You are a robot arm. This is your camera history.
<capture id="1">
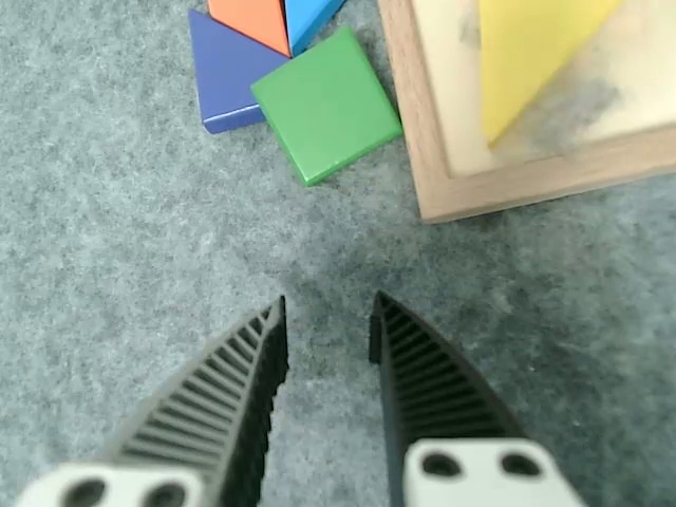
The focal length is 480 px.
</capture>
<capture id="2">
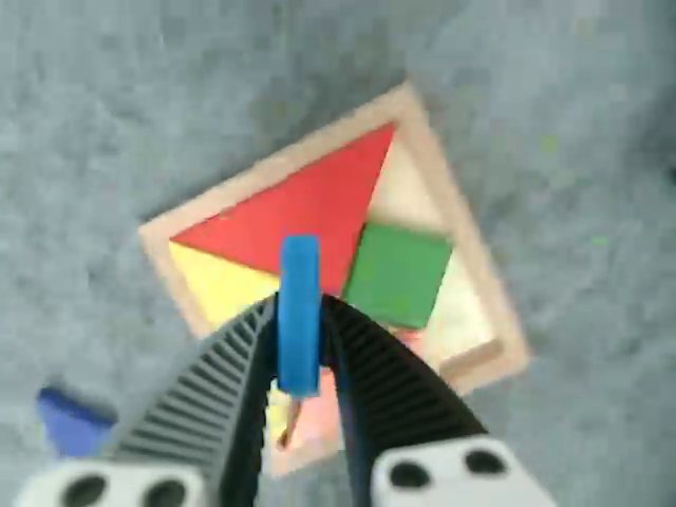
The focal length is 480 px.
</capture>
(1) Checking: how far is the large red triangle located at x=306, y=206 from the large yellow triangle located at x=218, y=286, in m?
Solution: about 0.048m
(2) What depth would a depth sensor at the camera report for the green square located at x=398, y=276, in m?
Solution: about 0.186m
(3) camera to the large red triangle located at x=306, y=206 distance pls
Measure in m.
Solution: about 0.174m
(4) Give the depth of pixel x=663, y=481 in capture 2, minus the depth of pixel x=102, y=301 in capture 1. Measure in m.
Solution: 0.036m
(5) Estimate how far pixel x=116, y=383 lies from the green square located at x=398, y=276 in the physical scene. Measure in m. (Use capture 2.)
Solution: about 0.131m
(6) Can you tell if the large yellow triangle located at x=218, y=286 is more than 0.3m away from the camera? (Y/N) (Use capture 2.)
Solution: N
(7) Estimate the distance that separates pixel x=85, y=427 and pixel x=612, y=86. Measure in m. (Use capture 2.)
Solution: about 0.249m
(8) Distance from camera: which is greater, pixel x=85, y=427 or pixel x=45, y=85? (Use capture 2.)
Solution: pixel x=85, y=427
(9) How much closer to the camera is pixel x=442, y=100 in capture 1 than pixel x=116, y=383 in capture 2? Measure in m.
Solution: 0.067m
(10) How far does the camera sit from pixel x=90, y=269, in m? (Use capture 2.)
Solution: about 0.197m
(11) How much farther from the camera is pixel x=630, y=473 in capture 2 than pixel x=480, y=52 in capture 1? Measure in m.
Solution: 0.062m
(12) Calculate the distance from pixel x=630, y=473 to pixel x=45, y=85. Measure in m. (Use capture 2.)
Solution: about 0.282m
